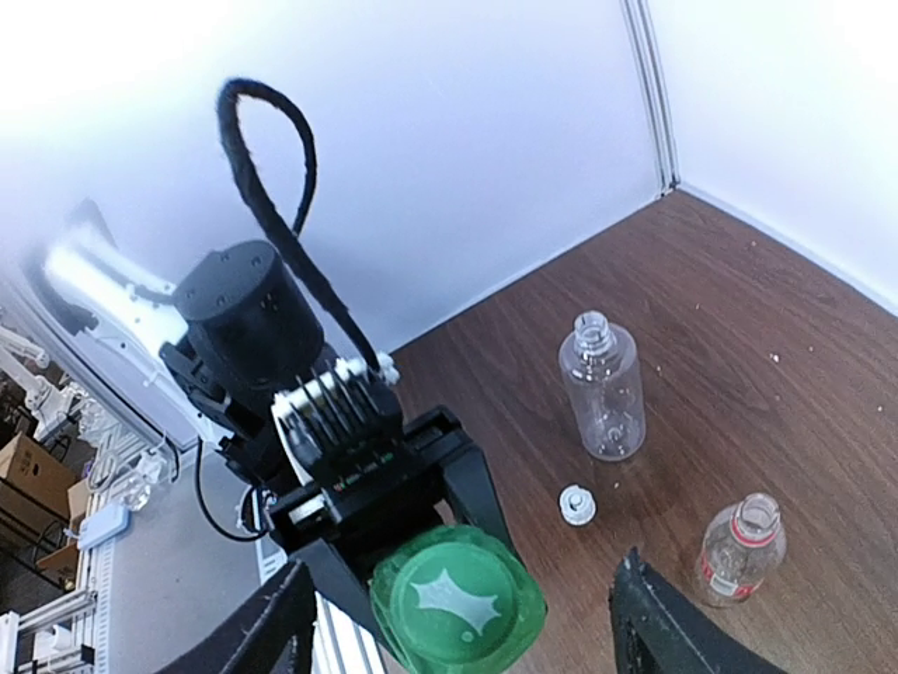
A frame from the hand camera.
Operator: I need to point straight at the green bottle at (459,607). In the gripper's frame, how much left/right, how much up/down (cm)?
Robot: 0.1 cm left and 3.1 cm down
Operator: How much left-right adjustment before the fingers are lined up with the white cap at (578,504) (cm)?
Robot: 11.3 cm right
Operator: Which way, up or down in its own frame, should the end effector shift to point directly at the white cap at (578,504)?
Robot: down
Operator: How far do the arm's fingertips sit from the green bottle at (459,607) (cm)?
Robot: about 3.4 cm
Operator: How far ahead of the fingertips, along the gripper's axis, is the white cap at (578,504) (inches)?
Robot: about 10.1 in
